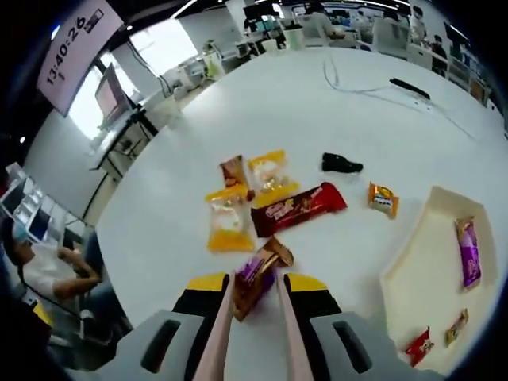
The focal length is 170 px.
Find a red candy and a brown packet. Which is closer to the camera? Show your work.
Red candy: at (297, 209), depth ~ 15.9 cm
Brown packet: at (255, 278), depth ~ 12.1 cm
Compare the depths: 12.1 < 15.9
Closer to the camera: brown packet
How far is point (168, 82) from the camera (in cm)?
323.3
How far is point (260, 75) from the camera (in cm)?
44.2
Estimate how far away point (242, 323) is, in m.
0.127
